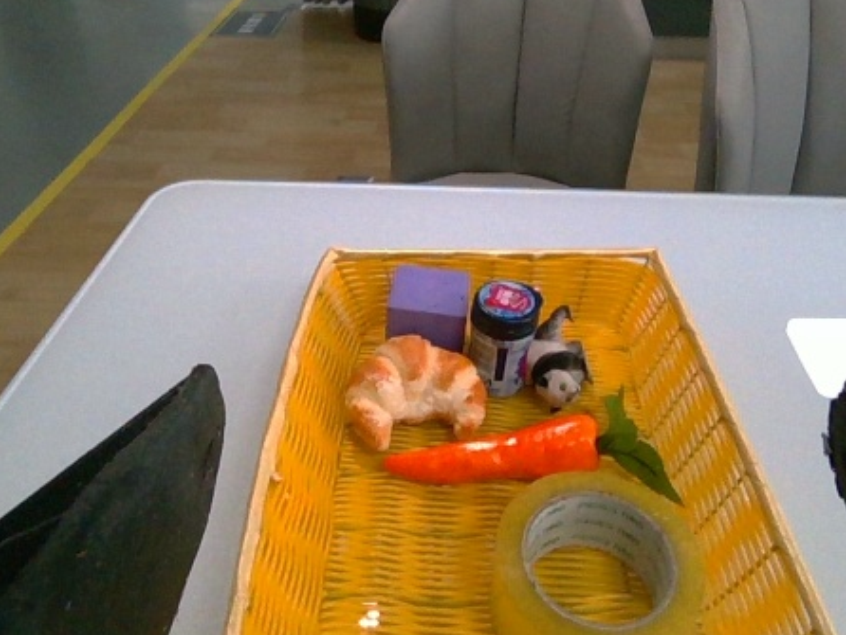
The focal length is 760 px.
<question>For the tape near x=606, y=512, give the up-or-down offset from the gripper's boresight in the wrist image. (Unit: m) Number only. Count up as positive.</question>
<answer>-0.283</answer>
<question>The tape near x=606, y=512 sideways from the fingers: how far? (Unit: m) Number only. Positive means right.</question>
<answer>+0.081</answer>
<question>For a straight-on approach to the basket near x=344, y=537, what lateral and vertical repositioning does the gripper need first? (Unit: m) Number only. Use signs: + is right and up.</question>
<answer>-0.072, -0.312</answer>
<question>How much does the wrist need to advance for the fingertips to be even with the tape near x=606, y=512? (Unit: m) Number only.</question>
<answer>0.219</answer>
